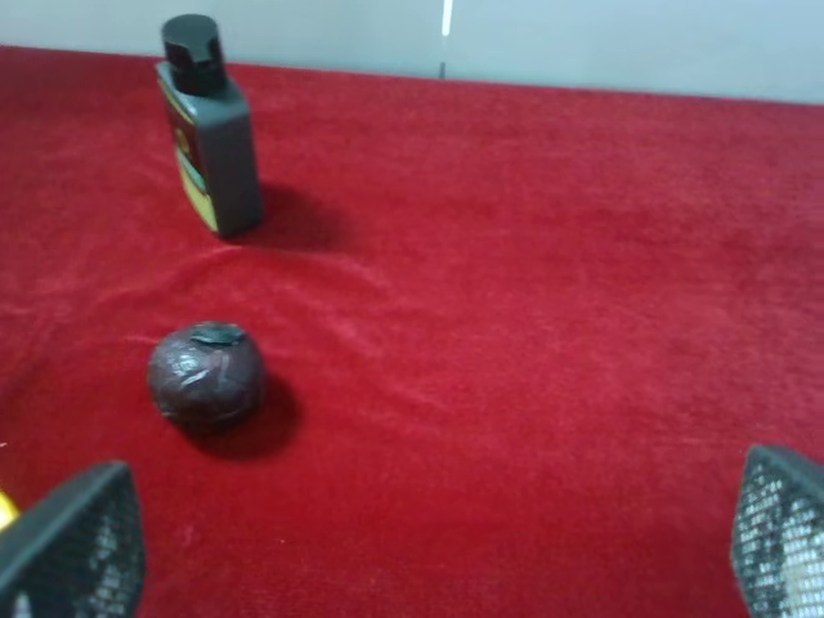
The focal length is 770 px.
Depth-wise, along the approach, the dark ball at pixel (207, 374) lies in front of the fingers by 24.6 centimetres.
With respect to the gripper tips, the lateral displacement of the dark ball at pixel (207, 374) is 10.4 centimetres left.
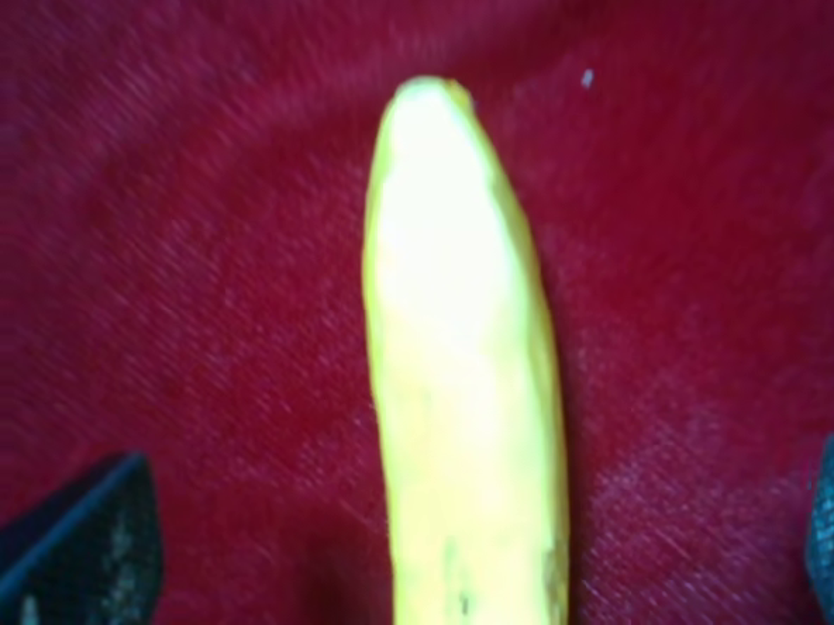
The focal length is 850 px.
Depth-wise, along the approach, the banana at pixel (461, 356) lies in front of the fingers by 2.8 centimetres.
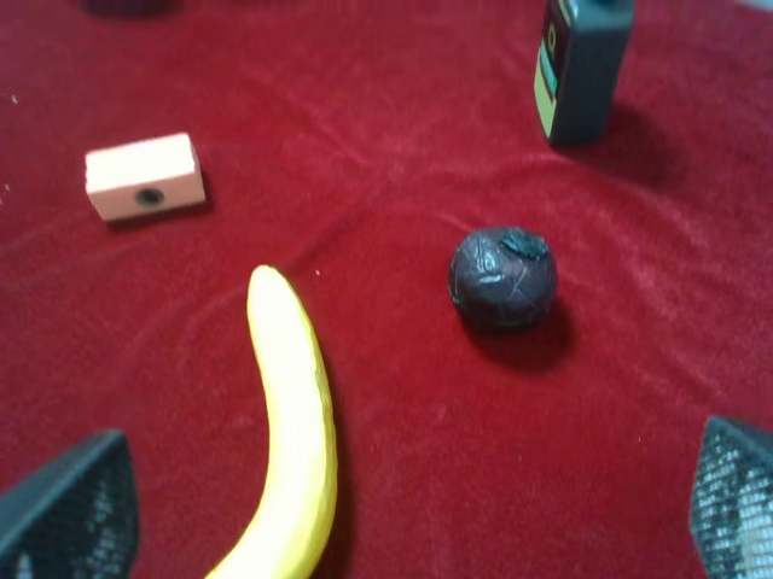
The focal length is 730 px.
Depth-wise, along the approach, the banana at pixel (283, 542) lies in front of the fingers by 15.6 centimetres.
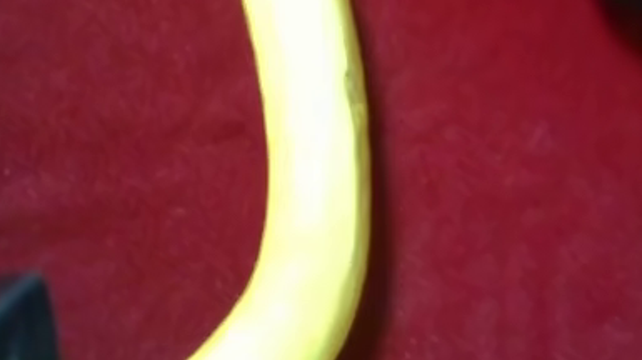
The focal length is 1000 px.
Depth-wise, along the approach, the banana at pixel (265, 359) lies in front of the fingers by 13.8 centimetres.
